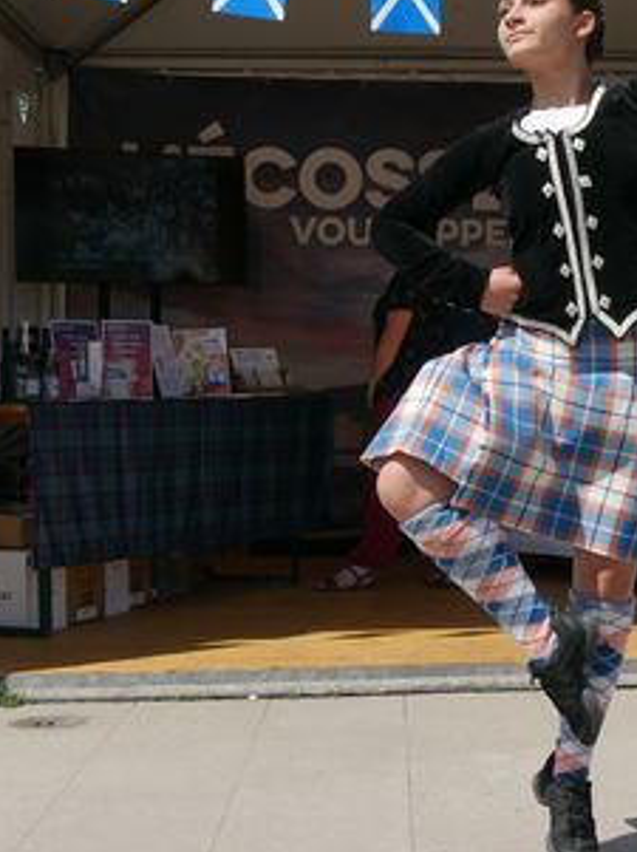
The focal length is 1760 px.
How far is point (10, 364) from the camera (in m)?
7.617
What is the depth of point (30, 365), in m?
7.555
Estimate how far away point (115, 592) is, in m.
7.934
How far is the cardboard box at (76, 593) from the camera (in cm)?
763.1
